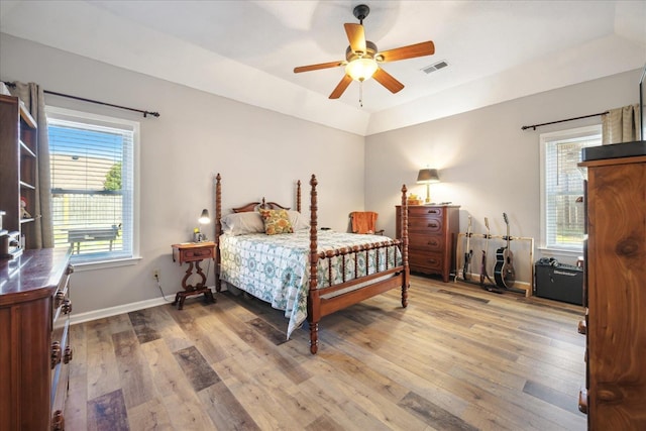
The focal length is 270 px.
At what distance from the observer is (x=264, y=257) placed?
279 centimetres

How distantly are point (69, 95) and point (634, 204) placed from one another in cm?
413

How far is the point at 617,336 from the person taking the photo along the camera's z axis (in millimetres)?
852

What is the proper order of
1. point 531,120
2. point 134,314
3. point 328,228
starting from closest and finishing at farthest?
1. point 134,314
2. point 531,120
3. point 328,228

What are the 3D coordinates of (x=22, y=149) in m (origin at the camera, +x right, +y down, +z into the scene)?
(-2.54, -0.55, 2.31)

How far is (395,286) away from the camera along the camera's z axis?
3.13m

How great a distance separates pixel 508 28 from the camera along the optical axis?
2.85 meters

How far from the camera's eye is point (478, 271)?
14.1 feet

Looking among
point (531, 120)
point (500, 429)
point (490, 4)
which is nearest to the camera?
point (500, 429)

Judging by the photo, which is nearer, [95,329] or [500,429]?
[500,429]

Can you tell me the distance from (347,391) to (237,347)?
40.8 inches

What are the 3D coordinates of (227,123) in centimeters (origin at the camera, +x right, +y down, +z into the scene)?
(-134, -129, 383)

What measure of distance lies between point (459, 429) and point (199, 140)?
3819mm

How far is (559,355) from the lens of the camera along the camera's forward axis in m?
2.19

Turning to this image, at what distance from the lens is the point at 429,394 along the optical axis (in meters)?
1.75

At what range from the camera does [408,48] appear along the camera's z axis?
231 centimetres

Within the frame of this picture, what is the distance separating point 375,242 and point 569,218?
2.75 metres

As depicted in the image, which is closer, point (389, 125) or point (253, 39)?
point (253, 39)

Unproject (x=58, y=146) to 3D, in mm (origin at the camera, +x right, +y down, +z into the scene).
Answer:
(-2684, -695, 2768)

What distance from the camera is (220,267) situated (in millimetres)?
3717

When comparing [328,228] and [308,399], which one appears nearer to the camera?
[308,399]

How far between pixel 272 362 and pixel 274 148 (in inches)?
125

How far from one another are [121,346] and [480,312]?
3.57 m
